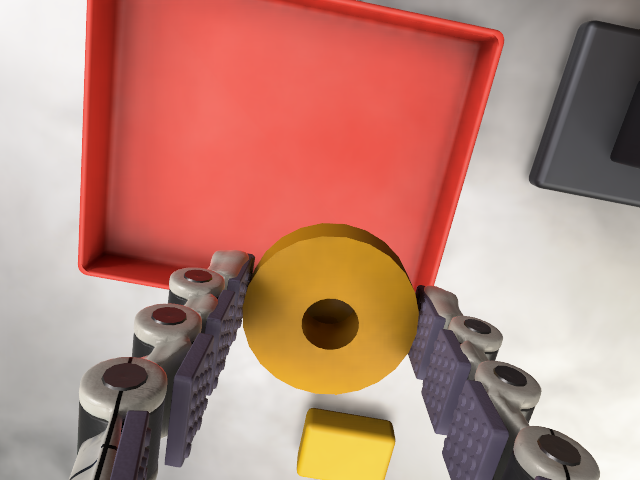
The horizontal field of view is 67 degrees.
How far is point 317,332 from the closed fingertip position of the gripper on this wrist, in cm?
1.5

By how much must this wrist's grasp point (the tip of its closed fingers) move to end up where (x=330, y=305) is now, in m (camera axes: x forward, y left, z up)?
(0.019, 0.000, 0.003)

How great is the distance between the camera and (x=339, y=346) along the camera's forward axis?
0.153 metres

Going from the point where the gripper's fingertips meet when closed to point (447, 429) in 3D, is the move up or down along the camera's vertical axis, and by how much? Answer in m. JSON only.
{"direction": "down", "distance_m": 0.023}

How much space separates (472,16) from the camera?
9.07 inches

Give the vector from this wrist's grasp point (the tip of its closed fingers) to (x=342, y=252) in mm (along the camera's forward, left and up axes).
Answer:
(-4, -3, 22)

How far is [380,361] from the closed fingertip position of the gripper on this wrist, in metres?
0.022

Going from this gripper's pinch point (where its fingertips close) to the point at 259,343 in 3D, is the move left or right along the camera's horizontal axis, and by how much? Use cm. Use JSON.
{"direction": "left", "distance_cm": 2.3}

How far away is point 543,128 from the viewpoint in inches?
9.70

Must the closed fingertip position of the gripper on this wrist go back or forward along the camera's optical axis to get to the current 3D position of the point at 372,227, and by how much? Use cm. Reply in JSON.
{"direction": "forward", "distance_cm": 11.3}

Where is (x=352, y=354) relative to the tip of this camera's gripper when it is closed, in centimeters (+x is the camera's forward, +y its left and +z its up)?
(0.5, -0.7, -1.1)

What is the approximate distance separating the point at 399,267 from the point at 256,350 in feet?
0.175

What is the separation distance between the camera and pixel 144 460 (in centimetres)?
7.6

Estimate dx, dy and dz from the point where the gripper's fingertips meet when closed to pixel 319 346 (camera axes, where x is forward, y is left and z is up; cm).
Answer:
(0.5, 0.4, -0.8)

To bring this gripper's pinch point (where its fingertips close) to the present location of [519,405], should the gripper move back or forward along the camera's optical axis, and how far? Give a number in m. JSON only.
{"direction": "back", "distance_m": 0.040}

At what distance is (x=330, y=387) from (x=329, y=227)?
0.175ft

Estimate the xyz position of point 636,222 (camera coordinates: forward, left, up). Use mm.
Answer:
(261, -172, 10)

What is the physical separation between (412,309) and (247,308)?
0.052 meters

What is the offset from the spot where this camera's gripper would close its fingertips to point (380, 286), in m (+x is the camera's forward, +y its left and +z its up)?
(-0.001, -0.015, 0.012)

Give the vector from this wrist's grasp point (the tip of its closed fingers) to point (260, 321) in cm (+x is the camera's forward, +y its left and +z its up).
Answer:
(0.4, 2.2, 0.0)
